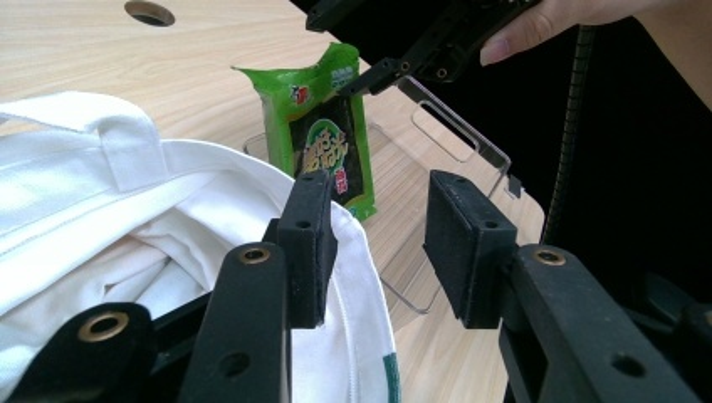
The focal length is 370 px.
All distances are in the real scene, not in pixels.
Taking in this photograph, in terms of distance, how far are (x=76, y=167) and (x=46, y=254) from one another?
42mm

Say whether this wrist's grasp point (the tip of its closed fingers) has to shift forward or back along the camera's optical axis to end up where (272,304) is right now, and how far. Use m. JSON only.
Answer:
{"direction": "back", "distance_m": 0.054}

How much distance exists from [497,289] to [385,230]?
0.275 meters

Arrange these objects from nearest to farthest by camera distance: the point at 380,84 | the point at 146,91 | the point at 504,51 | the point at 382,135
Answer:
1. the point at 504,51
2. the point at 380,84
3. the point at 146,91
4. the point at 382,135

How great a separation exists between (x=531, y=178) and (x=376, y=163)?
43.7 centimetres

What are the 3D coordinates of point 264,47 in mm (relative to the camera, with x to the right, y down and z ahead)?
(-116, -196, 462)

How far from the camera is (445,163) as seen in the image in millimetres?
486

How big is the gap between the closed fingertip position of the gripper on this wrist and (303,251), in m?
0.040

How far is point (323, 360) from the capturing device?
0.652 feet

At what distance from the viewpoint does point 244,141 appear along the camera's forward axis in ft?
1.129

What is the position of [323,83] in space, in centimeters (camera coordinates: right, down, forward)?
(-2.3, -8.2, 25.1)

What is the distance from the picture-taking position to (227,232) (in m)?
0.203

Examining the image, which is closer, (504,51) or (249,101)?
(504,51)

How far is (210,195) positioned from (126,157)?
51 millimetres

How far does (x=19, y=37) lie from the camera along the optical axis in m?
0.300

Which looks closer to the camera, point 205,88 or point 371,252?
point 371,252

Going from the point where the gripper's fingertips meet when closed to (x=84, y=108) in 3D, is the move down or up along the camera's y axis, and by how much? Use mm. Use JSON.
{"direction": "up", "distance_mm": 45}

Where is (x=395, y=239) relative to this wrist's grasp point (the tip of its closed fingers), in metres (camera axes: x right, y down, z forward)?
(0.029, 0.029, 0.242)

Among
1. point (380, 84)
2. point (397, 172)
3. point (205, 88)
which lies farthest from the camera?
point (397, 172)

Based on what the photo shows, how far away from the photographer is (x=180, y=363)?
0.203 ft

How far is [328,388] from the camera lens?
0.193m

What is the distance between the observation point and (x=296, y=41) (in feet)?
1.678

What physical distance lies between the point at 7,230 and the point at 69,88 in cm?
19.4

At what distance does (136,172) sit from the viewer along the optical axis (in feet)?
0.577

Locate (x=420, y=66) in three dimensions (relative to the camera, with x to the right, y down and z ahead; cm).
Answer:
(3.7, -7.8, 21.0)

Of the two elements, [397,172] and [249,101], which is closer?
[249,101]

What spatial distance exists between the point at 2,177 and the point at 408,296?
0.273 m
